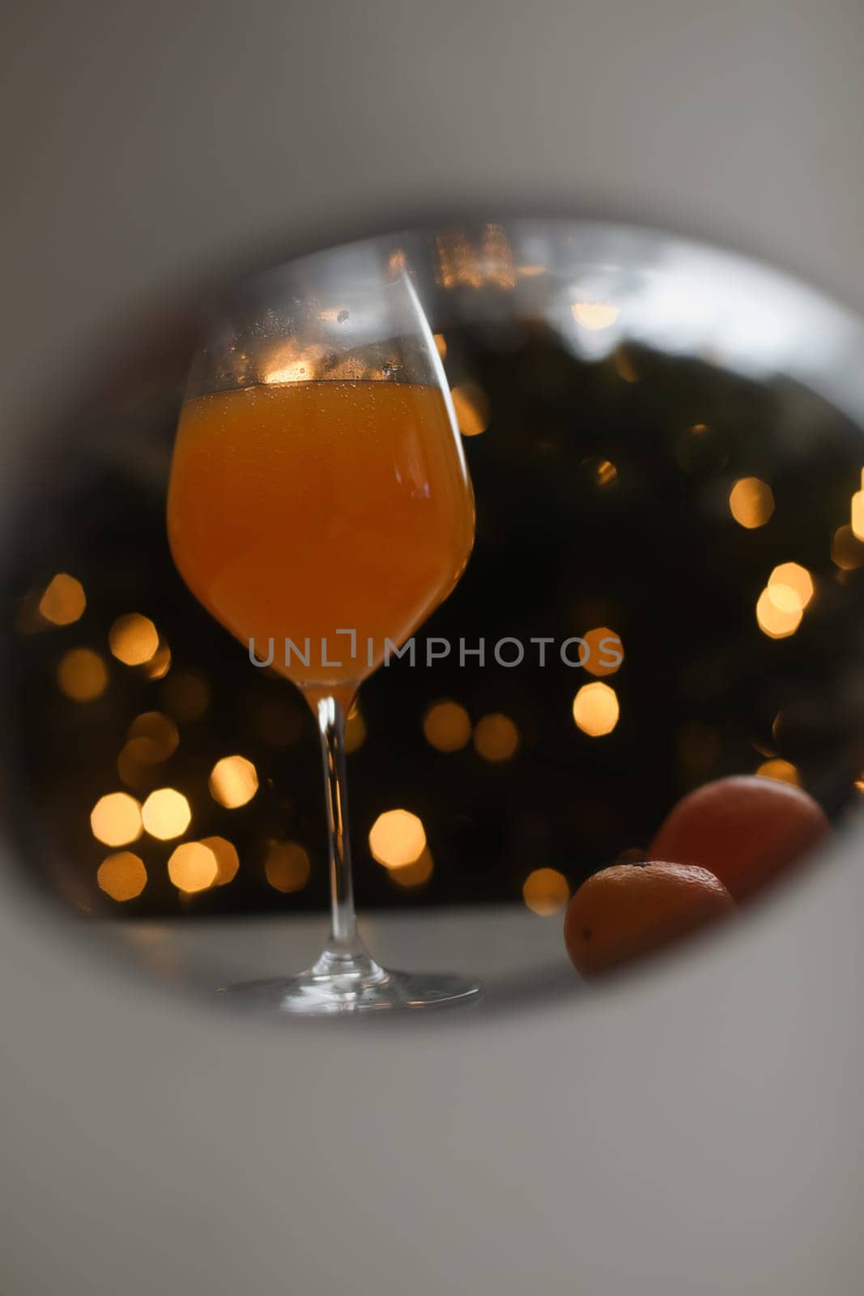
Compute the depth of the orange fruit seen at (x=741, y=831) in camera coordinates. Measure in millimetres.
491
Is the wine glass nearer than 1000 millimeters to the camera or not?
Yes
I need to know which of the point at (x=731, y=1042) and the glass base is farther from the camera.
glass base
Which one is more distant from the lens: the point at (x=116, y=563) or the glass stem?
point at (x=116, y=563)
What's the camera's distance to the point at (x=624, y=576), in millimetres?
640
